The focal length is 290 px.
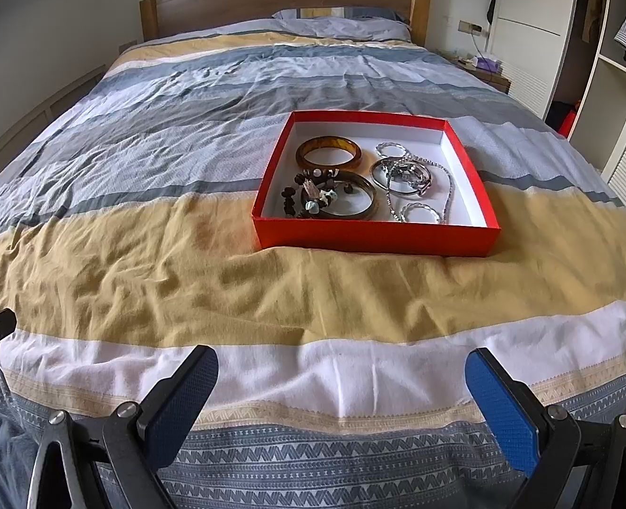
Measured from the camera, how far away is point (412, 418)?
0.147 metres

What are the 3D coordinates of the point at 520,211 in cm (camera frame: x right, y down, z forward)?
(22.2, -4.8, 25.4)

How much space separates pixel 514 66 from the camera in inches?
46.44

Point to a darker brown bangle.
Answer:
(359, 197)

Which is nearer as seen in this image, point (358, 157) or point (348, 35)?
point (358, 157)

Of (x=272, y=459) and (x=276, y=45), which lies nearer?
(x=272, y=459)

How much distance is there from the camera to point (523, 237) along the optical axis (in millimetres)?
230

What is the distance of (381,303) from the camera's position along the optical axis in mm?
198

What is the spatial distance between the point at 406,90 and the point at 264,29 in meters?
1.134

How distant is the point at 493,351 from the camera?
0.167 metres

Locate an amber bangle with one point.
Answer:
(329,151)

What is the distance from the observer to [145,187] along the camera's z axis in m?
0.316

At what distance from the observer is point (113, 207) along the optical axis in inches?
11.58

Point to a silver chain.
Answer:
(449,188)

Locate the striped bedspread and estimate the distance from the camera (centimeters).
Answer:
(193,273), 22.4 centimeters

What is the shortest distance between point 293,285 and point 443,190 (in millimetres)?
196

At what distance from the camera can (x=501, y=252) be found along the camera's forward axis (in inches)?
8.75

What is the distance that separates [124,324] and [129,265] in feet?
0.216

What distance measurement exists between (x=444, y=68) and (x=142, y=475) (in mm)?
1093

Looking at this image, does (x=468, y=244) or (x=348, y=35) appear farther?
(x=348, y=35)

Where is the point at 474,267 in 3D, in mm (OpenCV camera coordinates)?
(133, 10, 216)

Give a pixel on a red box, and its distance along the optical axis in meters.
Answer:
[373,237], 0.221 meters
